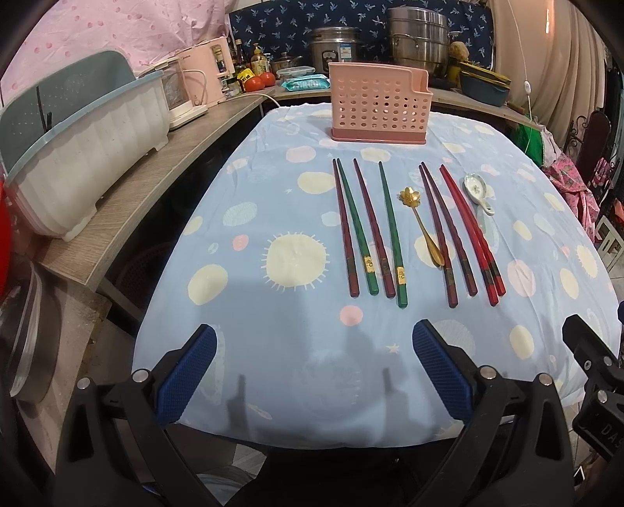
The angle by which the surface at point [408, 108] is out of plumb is 0°.
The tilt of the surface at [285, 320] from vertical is 90°.
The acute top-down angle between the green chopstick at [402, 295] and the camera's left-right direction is 84°.
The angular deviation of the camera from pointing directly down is 40°.
